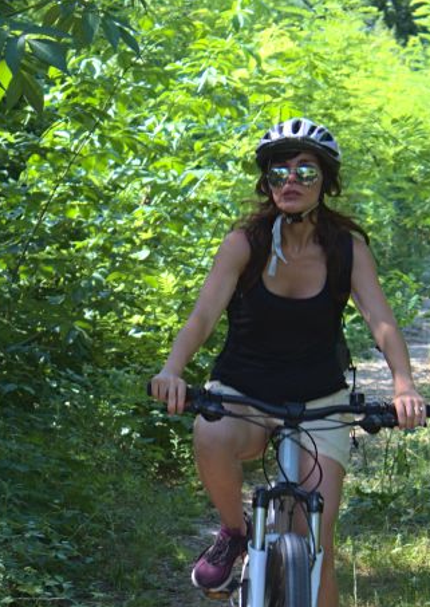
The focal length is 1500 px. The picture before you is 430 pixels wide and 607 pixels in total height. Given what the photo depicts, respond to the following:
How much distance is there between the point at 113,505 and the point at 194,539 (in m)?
0.55

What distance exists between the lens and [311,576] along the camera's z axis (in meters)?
4.50

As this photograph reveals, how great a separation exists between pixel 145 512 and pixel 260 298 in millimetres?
3495

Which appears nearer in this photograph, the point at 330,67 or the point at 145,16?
the point at 145,16

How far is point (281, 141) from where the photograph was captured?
4952 mm

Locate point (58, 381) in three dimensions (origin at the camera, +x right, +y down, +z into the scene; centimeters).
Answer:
(-90, 45, 867)

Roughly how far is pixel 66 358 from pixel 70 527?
1.52 metres

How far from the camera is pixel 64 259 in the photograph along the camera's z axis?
8.58 meters

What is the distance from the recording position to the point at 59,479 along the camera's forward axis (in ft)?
26.4

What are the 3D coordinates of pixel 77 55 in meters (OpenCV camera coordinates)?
(-0.80, -1.44, 8.74)

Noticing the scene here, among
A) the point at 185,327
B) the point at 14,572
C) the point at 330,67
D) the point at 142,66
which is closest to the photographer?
the point at 185,327

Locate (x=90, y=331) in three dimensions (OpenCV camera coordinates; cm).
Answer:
(-77, 17, 926)

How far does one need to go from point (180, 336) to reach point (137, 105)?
4.20m

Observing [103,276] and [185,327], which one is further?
[103,276]

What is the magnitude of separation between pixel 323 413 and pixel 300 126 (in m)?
1.00

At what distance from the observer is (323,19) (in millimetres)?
13532

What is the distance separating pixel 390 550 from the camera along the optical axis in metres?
7.94

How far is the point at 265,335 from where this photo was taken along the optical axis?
5.02 metres

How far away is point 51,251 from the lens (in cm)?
868

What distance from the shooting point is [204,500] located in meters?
9.26

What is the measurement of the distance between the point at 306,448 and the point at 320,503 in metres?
0.23

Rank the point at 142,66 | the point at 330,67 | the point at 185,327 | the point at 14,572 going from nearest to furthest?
the point at 185,327 → the point at 14,572 → the point at 142,66 → the point at 330,67

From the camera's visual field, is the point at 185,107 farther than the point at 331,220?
Yes
